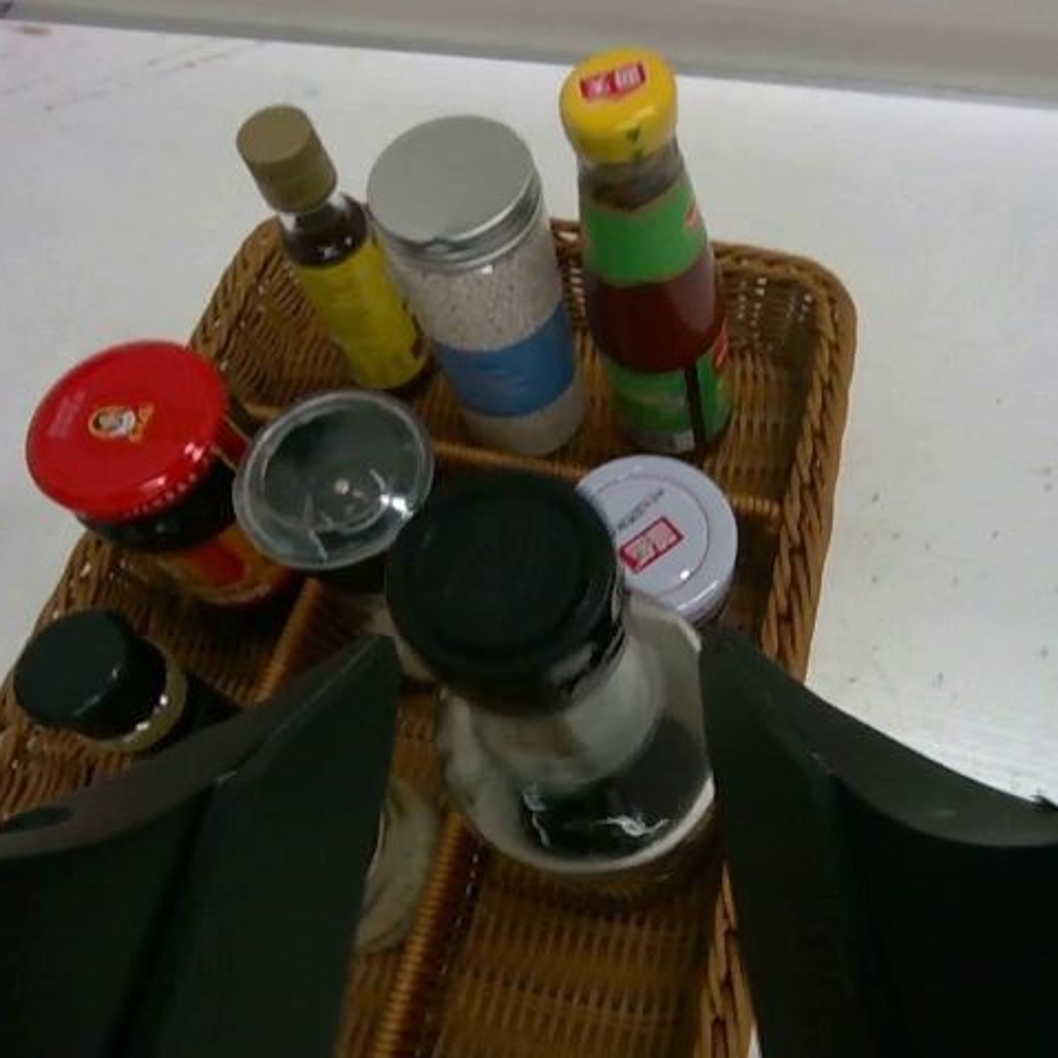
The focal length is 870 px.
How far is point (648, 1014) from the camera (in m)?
0.31
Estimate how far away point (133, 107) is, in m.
0.58
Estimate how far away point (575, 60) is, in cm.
56.0
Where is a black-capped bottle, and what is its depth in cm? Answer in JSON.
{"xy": [89, 679], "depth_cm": 27.4}
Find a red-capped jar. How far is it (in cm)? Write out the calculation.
Location: (138, 440)
Edge pixels: (122, 544), (235, 401)
Size in the image = √((235 − 122)² + (544 − 401)²) = 182 px
True size ≈ 6.0 cm
Depth = focal length × true size ÷ size in the image = 870 × 6.0 ÷ 182 = 28.7 cm
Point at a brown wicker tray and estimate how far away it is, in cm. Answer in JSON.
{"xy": [511, 970], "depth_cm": 31.9}
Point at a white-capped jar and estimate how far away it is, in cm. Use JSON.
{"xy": [451, 188], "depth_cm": 28.7}
